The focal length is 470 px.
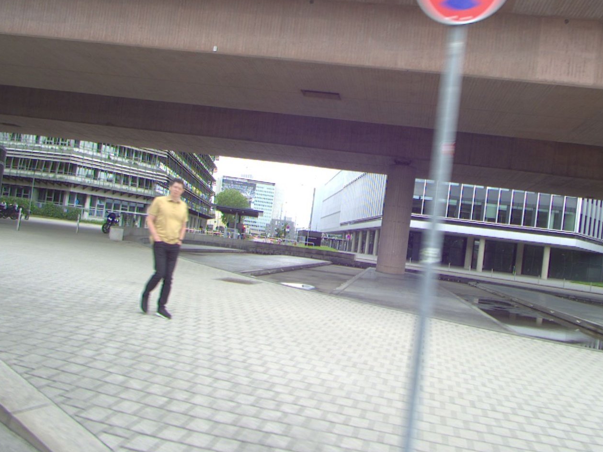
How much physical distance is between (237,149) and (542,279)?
43431 millimetres

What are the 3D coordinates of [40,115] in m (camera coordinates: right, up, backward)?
(-19.13, 7.85, -37.54)

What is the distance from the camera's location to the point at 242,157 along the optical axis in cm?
4023

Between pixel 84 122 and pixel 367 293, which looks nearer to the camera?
pixel 367 293

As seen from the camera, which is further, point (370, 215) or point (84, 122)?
point (370, 215)

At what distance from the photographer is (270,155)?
124ft

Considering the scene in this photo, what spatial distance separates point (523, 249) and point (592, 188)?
3528 cm

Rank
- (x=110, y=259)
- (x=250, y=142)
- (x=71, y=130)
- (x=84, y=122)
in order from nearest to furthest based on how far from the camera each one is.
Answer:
(x=110, y=259)
(x=250, y=142)
(x=84, y=122)
(x=71, y=130)

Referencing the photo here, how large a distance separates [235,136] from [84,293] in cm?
2738

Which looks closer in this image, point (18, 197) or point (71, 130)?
point (71, 130)

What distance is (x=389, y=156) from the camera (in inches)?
1262

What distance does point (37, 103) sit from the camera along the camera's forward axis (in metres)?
37.7

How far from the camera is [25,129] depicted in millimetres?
42368

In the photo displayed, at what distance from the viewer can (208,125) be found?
114 ft

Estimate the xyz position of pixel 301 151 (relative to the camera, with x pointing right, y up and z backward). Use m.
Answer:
(0.09, 5.17, -34.32)

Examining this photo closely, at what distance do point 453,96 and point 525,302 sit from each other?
2111cm

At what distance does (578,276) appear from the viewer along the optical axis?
63.9 meters

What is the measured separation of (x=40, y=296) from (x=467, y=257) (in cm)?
6319

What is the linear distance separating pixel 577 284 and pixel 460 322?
182ft

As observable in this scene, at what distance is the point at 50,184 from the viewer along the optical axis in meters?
78.0

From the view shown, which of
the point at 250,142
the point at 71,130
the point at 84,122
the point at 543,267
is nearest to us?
the point at 250,142

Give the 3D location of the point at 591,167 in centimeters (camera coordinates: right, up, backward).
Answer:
(1904, 369, -2937)

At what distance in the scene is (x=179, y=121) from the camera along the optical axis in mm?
35210
